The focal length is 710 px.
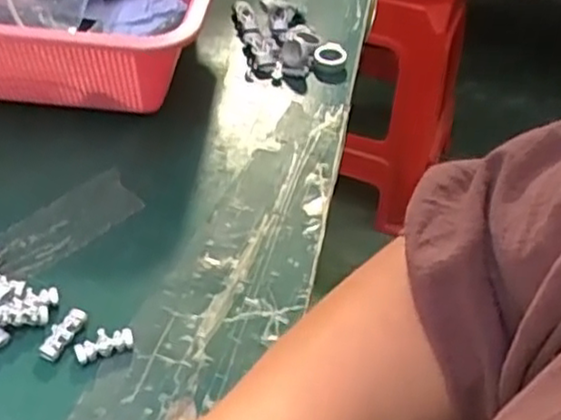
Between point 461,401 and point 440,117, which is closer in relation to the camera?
point 461,401

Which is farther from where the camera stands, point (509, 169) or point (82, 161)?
point (82, 161)

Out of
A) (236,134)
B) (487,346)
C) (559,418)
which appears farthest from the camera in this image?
(236,134)

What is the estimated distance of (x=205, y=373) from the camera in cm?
36.1

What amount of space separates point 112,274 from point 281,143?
0.510 feet

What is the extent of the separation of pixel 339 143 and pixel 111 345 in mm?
228

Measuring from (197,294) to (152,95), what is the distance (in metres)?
0.153

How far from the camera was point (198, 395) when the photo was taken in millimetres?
353

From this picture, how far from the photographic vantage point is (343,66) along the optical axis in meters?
0.562

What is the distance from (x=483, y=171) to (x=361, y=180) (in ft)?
3.479

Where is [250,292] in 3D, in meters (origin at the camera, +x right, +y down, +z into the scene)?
(-0.017, 0.046, 0.400)

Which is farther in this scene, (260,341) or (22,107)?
(22,107)

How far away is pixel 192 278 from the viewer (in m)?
0.405

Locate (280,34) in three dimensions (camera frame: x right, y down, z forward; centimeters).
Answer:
(0.0, -14.6, 58.2)

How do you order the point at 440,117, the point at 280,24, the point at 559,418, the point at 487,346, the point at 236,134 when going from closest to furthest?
1. the point at 559,418
2. the point at 487,346
3. the point at 236,134
4. the point at 280,24
5. the point at 440,117

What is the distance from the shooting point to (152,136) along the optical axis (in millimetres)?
490

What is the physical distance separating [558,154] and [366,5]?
345 mm

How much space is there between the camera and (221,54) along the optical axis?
1.857ft

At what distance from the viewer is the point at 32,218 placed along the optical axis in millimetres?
427

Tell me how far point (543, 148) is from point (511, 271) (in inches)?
2.71

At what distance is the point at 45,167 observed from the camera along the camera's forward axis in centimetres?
45.8

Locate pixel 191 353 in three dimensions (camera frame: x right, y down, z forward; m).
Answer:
(-0.046, 0.074, 0.366)

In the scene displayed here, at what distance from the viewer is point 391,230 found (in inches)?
57.57
